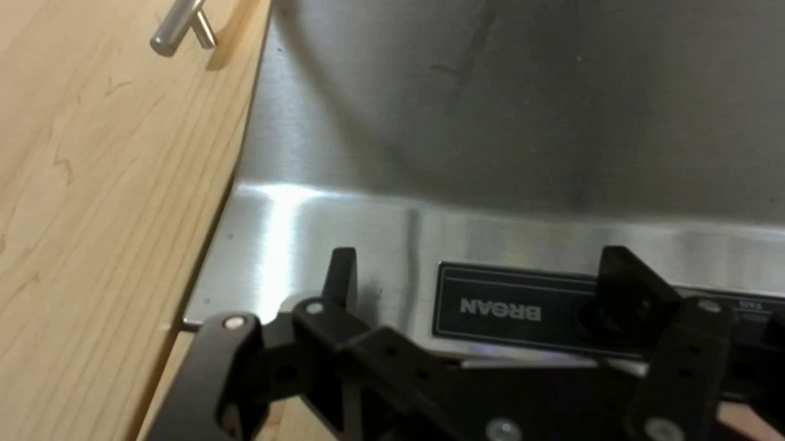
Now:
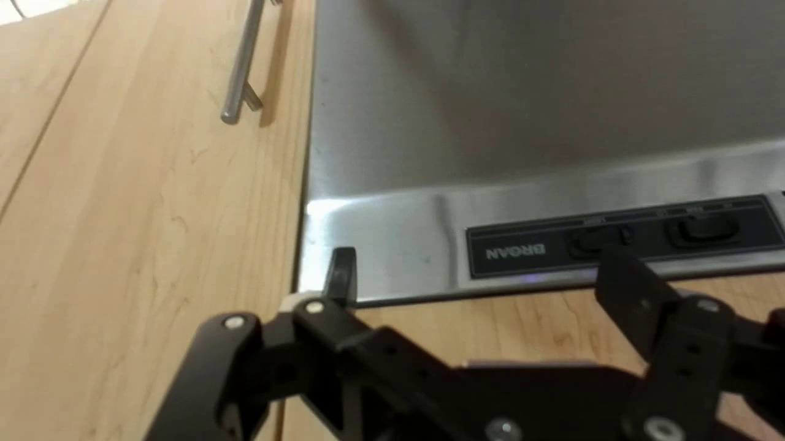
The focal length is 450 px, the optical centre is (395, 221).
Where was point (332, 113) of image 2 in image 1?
[291, 63]
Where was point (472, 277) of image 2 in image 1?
[434, 333]
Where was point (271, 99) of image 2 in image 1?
[230, 40]
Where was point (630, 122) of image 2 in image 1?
[688, 169]
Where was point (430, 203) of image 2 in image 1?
[402, 217]
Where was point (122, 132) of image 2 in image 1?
[30, 37]
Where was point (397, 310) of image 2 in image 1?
hidden
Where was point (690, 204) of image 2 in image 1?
[742, 296]
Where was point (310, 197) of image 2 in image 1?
[243, 174]
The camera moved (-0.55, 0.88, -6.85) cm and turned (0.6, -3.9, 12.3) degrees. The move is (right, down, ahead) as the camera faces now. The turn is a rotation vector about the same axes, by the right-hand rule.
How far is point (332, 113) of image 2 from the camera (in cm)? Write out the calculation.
Match in image 1: (291, 63)
Lens distortion: small
With the camera's turn undone = (291, 63) rotated by (-0.6, 3.9, -12.3) degrees = (293, 93)
Shift in x = 293 - 332 = -39 px
Pixels from centre = 293 - 395 = -102 px
Depth = (focal length * move right - pixels from centre * move ahead) / shift = (450 * (-0.55) - (-102) * (-6.85)) / (-39) = (-247.5 - 698.7) / (-39) = -946.2 / (-39) = 24.3 cm
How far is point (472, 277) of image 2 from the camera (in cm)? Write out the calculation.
Match in image 1: (434, 333)
Lens distortion: small
With the camera's turn undone = (434, 333) rotated by (-0.6, 3.9, -12.3) degrees = (489, 325)
Shift in y = 325 - 277 = 48 px
Pixels from centre = 325 - 221 = 104 px
Depth = (focal length * move down - pixels from centre * move ahead) / shift = (450 * 0.88 - 104 * (-6.85)) / 48 = (396 - (-712.4)) / 48 = 1108.4 / 48 = 23.1 cm
